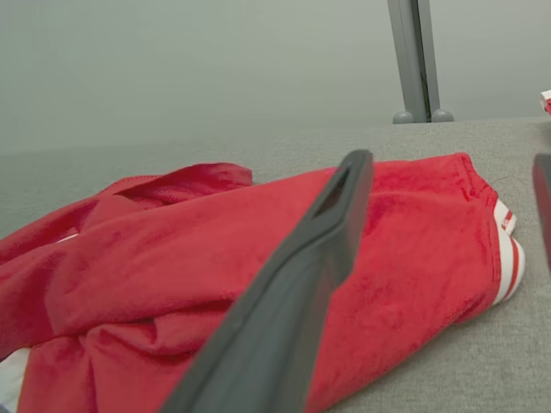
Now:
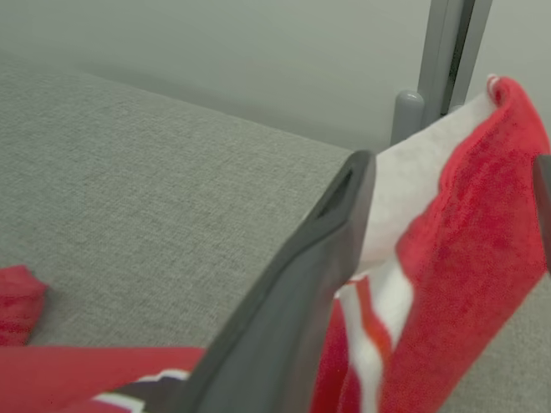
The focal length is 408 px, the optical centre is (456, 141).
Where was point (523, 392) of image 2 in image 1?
[488, 160]
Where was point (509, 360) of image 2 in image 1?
[479, 155]
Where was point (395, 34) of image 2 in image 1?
[379, 77]
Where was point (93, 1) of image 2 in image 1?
[164, 133]
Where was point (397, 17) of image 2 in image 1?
[377, 65]
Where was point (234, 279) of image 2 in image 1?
[335, 163]
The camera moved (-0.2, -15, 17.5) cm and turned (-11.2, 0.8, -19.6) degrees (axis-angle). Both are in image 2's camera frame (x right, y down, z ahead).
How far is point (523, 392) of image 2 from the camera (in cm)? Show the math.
Match in image 1: (488, 160)
Lens distortion: small
Corrected for the turn = (488, 160) rotated by (11.2, -0.8, 19.6) degrees = (488, 90)
Parallax in y = 90 - 392 = -302 px
Pixels from centre = 90 - 141 = -51 px
Depth = (focal length × move down - pixels from centre × move ahead) / parallax = (408 × (-15) - (-51) × 17.5) / (-302) = (-6120 - (-892.5)) / (-302) = -5227.5 / (-302) = 17.3 cm
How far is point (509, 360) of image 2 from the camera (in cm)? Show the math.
Match in image 1: (479, 155)
Lens distortion: small
Corrected for the turn = (479, 155) rotated by (11.2, -0.8, 19.6) degrees = (481, 82)
Parallax in y = 82 - 360 = -278 px
Pixels from centre = 82 - 141 = -59 px
Depth = (focal length × move down - pixels from centre × move ahead) / parallax = (408 × (-15) - (-59) × 17.5) / (-278) = (-6120 - (-1032.5)) / (-278) = -5087.5 / (-278) = 18.3 cm
